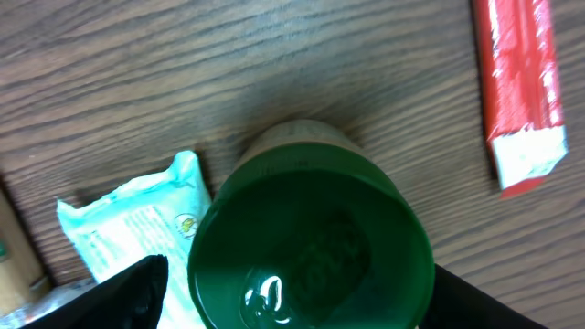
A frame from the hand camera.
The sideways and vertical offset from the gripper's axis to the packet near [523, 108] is 108 millimeters to the right and 38 millimeters up.
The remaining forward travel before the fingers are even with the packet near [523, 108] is 64 millimeters.
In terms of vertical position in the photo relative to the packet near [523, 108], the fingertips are further down.
